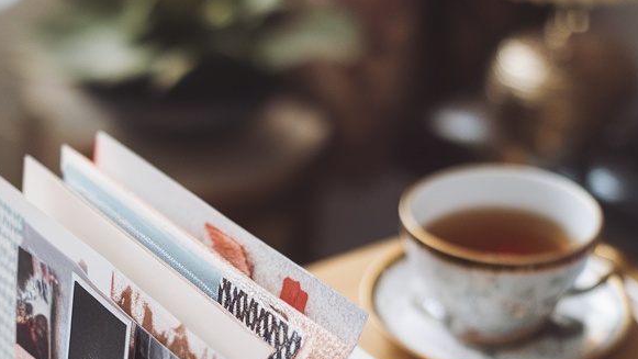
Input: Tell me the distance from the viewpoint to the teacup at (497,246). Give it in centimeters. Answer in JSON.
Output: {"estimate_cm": 114.0}
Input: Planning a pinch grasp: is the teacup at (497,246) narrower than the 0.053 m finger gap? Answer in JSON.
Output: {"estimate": false}
